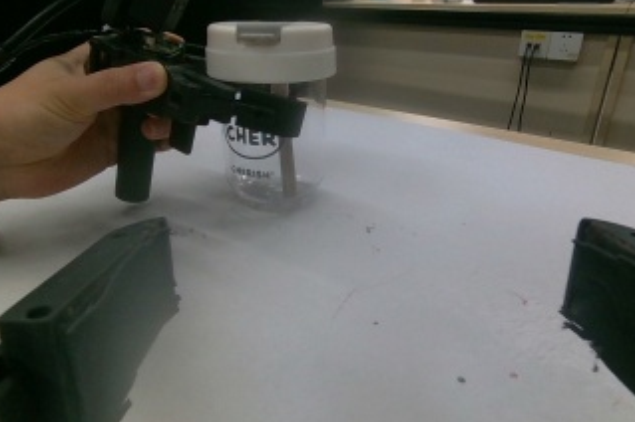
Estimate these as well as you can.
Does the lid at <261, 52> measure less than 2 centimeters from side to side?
no
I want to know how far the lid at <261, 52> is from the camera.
~24.4 centimeters
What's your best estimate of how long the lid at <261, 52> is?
~7.8 centimeters
